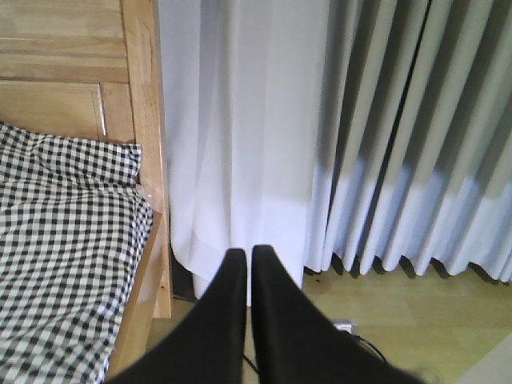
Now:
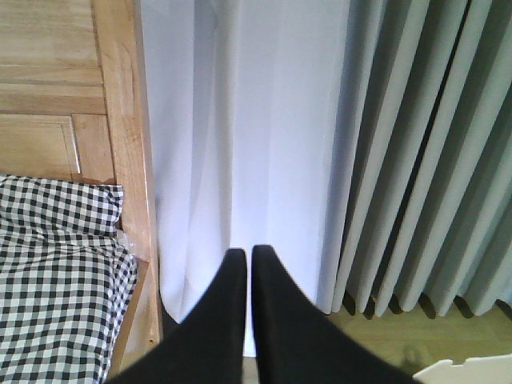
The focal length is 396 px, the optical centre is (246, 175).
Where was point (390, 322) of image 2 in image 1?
[373, 281]
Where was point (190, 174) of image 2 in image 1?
[196, 139]
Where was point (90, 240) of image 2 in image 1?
[115, 188]
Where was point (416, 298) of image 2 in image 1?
[397, 259]
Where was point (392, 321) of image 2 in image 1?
[375, 279]
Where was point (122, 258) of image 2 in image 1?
[140, 204]
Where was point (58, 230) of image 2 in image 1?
[89, 179]
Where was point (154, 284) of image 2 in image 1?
[165, 234]
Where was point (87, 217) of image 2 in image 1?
[112, 169]
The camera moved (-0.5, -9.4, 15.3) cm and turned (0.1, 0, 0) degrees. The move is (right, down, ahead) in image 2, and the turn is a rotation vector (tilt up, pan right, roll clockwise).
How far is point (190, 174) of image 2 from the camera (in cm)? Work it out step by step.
Same point in image 1: (196, 139)
Lens distortion: small
Corrected for the turn = (196, 139) rotated by (-0.1, 0, 0) degrees = (196, 140)
Disparity in y = 140 - 174 = -34 px
Pixels from centre = 140 - 175 = -35 px
Depth = (focal length * move down - pixels from centre * move ahead) / disparity = (396 * (-9.4) - (-35) * 15.3) / (-34) = (-3722.4 - (-535.5)) / (-34) = -3186.9 / (-34) = 93.7 cm
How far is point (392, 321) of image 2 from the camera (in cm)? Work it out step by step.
Same point in image 1: (375, 279)
Lens distortion: small
Corrected for the turn = (375, 279) rotated by (-0.1, 0, 0) degrees = (375, 280)
Disparity in y = 280 - 321 = -41 px
Pixels from centre = 280 - 175 = 105 px
Depth = (focal length * move down - pixels from centre * move ahead) / disparity = (396 * (-9.4) - 105 * 15.3) / (-41) = (-3722.4 - 1606.5) / (-41) = -5328.9 / (-41) = 130.0 cm
